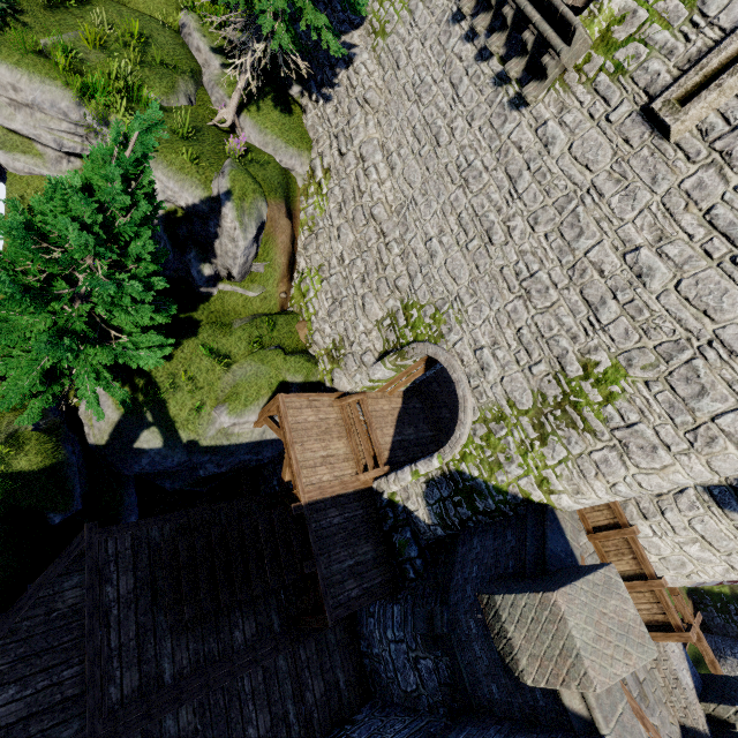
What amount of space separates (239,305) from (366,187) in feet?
19.0

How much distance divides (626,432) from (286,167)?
42.8ft

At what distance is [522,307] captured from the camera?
8172mm

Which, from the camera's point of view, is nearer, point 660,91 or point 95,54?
point 660,91

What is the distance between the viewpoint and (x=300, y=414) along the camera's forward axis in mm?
11141

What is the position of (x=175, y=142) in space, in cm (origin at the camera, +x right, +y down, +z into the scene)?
(-554, -650, 1059)

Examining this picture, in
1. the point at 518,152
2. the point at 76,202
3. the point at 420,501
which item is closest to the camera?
the point at 76,202

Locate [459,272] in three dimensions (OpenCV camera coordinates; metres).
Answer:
(2.32, -2.47, 9.48)

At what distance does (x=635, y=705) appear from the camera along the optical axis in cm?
787

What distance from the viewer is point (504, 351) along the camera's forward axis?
27.8 feet

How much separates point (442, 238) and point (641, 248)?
465 centimetres

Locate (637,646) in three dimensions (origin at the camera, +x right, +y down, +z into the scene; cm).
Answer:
(417, 431, 573)

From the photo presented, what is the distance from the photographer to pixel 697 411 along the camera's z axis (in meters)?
5.93

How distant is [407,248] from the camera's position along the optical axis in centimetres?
1090

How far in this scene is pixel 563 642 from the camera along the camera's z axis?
5695 mm

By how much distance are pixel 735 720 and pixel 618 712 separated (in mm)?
4714

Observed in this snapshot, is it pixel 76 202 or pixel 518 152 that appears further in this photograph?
pixel 518 152

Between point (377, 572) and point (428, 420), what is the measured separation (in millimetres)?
5465

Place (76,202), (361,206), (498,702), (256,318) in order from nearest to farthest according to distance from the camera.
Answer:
(76,202) < (498,702) < (361,206) < (256,318)

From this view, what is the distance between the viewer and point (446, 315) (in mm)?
9758

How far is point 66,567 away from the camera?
26.7ft

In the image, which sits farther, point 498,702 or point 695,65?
point 498,702

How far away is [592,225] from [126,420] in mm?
12398
